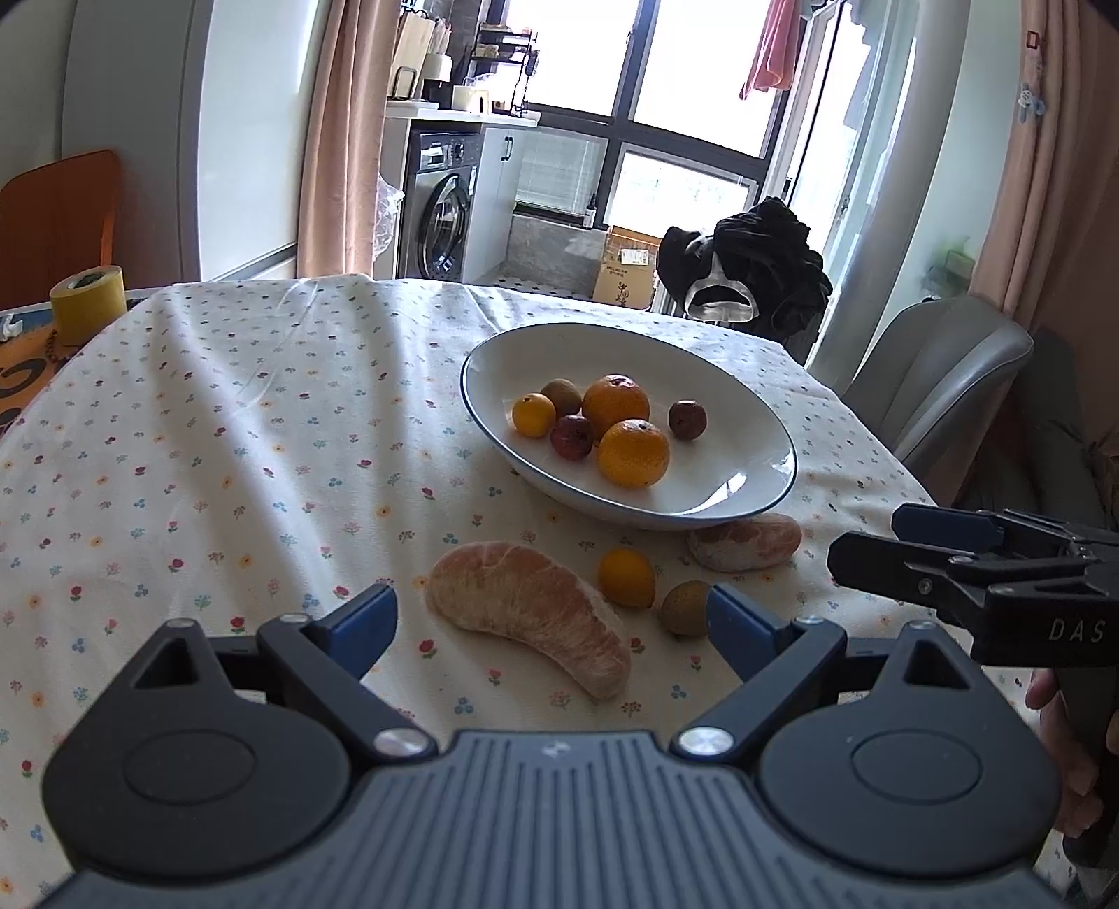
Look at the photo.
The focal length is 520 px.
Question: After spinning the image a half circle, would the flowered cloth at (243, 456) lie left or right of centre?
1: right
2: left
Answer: 1

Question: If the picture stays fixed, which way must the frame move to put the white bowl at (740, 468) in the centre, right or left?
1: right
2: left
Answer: 1

